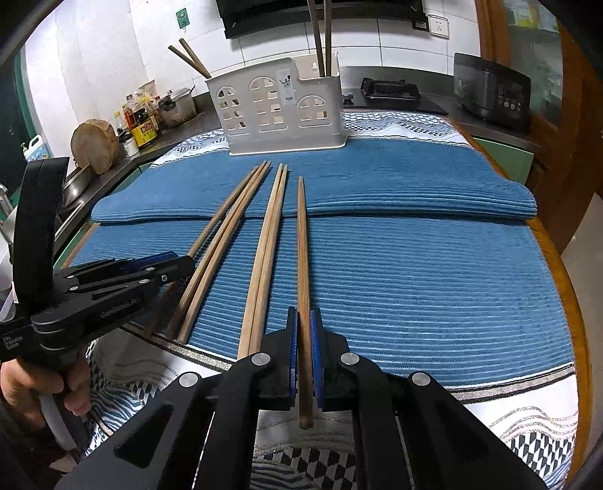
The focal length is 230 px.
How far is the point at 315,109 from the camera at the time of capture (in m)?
0.26

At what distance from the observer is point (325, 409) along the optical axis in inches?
2.52

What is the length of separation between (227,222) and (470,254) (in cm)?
22.3

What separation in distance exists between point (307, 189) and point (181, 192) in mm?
192

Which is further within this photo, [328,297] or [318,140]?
[318,140]

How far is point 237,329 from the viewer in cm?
15.0

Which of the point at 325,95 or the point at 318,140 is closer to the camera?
the point at 325,95

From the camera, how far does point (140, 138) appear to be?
783mm

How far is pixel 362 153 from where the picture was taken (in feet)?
0.92

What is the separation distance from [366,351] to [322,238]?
10.1 cm

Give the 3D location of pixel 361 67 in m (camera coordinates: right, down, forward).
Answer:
(0.272, -0.850, 0.757)

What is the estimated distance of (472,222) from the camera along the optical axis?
17.6 centimetres

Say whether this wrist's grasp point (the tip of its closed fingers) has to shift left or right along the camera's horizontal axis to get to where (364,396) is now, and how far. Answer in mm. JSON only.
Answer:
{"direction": "right", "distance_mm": 18}

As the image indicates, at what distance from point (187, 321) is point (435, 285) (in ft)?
0.60

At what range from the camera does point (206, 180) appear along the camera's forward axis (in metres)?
0.30

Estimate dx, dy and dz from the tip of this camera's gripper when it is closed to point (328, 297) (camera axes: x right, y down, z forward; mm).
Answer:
(18, -9, 27)

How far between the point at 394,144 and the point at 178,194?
32.1cm

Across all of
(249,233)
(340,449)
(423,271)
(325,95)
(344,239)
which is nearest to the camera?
(340,449)

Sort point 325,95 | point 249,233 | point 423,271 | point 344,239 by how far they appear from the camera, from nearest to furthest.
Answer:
1. point 423,271
2. point 344,239
3. point 249,233
4. point 325,95

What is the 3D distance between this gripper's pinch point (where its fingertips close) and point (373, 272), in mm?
67

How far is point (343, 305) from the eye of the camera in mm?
150

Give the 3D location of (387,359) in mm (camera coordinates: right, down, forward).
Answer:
(51, 60, 120)

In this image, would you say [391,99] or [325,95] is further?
[391,99]

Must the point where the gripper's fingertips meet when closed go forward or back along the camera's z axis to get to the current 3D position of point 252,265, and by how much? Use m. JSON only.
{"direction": "forward", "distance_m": 0.058}

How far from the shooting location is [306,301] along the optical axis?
139 millimetres

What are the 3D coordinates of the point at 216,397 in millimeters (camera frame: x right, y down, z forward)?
(-28, 47, 63)
